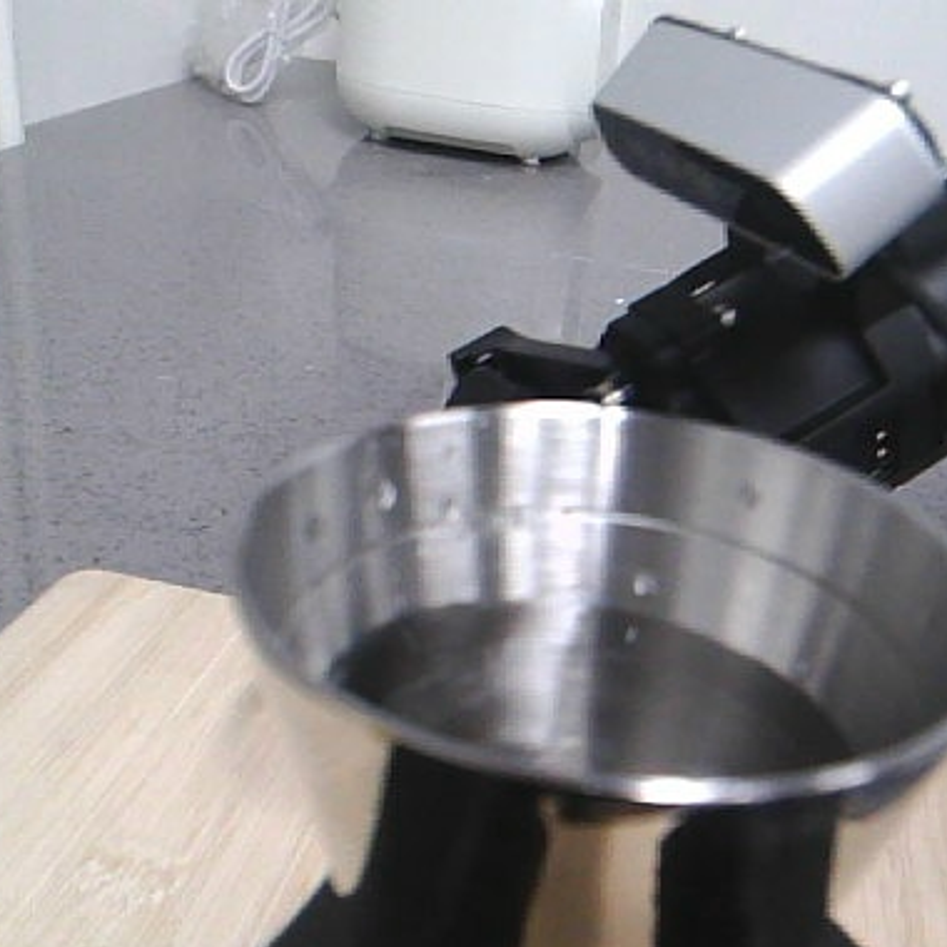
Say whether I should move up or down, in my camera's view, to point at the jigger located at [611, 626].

up

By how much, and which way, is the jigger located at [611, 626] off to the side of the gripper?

right by 0.2 inches

